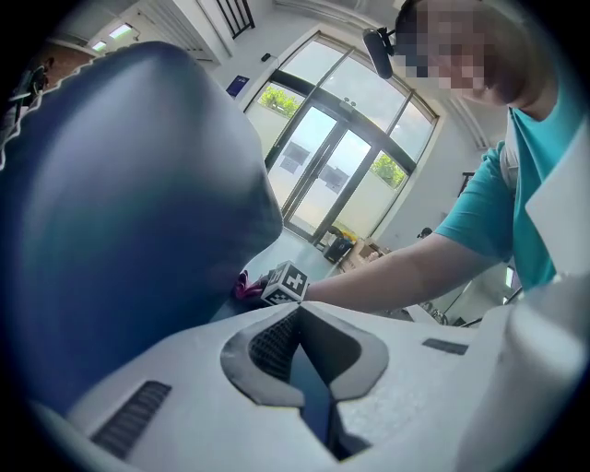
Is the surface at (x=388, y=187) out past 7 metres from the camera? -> No
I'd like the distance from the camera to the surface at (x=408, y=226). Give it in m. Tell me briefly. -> Roughly 2.52 metres from the viewpoint.
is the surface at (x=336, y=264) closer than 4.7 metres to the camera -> Yes
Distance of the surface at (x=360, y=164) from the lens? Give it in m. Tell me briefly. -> It's roughly 2.49 metres from the lens.
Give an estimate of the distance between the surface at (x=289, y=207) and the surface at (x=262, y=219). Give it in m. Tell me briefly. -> Around 2.52 metres.
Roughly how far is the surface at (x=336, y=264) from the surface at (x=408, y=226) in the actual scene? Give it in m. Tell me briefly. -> Around 1.79 metres.
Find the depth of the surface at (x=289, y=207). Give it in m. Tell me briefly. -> 2.76 metres.
